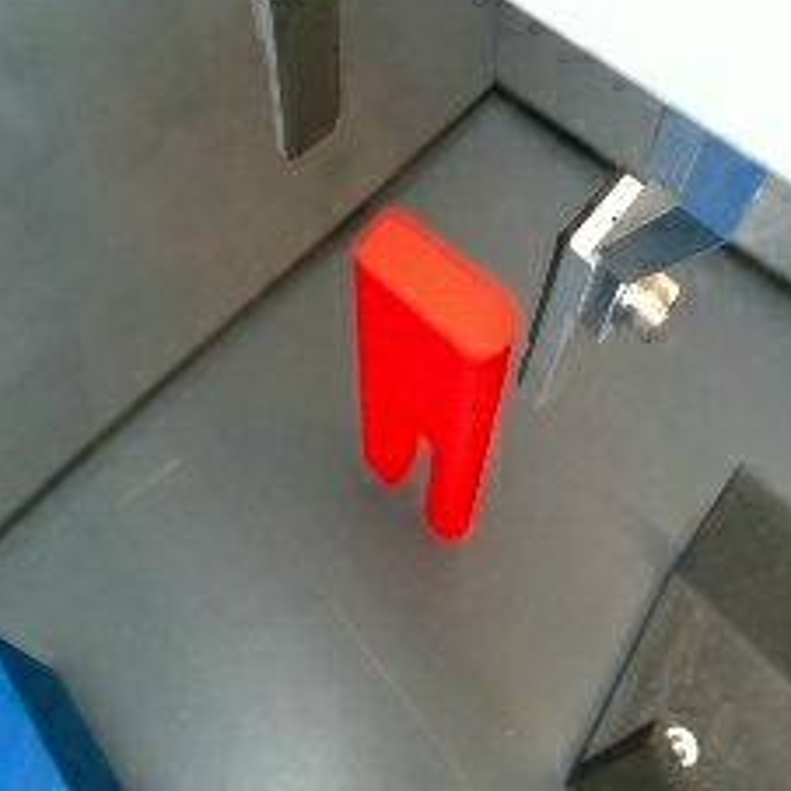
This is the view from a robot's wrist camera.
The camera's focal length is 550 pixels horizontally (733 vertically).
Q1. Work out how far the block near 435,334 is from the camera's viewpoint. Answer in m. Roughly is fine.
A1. 0.16 metres

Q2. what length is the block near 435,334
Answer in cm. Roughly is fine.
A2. 10 centimetres

